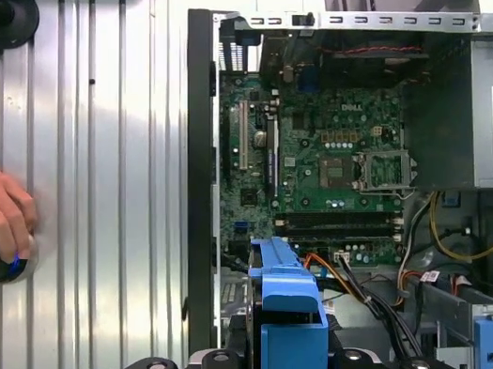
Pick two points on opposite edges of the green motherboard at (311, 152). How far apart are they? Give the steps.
True size: about 20.3 cm
Edges: (303, 252), (316, 93)
Apparent size = sqrt((316 - 303)^2 + (252 - 93)^2) = 160 px
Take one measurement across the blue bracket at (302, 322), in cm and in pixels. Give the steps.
True size: about 2.1 cm
Edges: (261, 326), (326, 320)
Apparent size = sqrt((326 - 261)^2 + (326 - 320)^2) = 65 px
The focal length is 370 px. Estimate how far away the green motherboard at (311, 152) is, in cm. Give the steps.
Distance = focal length * true size / apparent size = 370 * 20.3 / 160 = 46.9 cm
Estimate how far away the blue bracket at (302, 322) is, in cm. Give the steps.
Distance = focal length * true size / apparent size = 370 * 2.1 / 65 = 12.0 cm
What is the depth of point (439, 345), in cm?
38.5
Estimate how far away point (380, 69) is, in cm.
37.5
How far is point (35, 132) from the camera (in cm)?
48.5
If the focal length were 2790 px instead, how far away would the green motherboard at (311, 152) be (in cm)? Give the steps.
Distance = focal length * true size / apparent size = 2790 * 20.3 / 160 = 354.0 cm
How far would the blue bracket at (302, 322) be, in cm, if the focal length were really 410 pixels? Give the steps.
Distance = focal length * true size / apparent size = 410 * 2.1 / 65 = 13.2 cm
